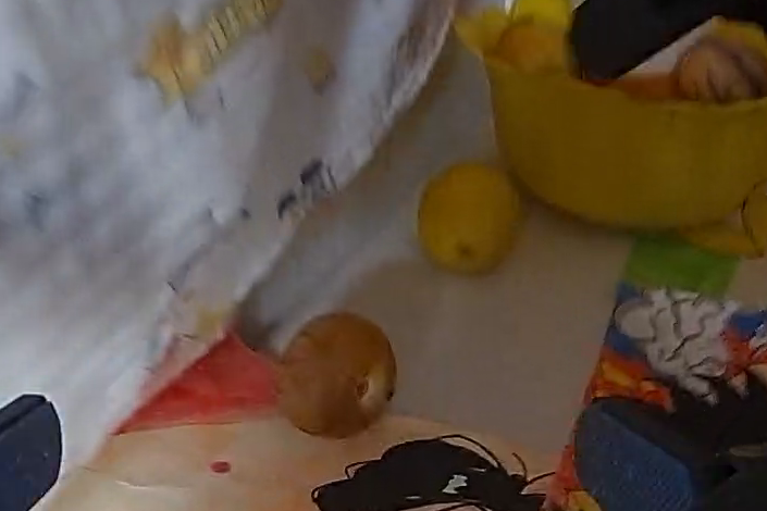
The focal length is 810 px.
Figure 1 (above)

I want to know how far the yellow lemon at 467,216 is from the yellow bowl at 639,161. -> about 94 mm
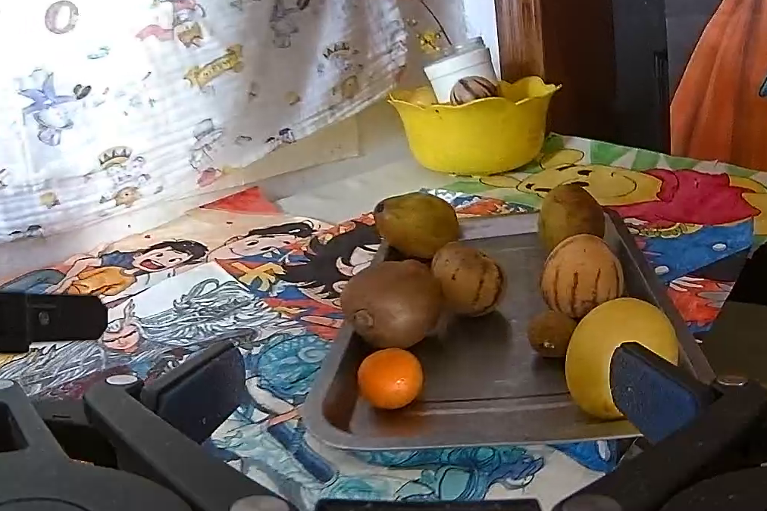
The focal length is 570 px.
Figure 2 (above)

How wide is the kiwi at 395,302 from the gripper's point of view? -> about 58 mm
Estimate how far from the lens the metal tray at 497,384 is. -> about 291 mm
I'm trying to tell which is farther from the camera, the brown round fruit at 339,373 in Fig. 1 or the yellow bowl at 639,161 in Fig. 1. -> the yellow bowl
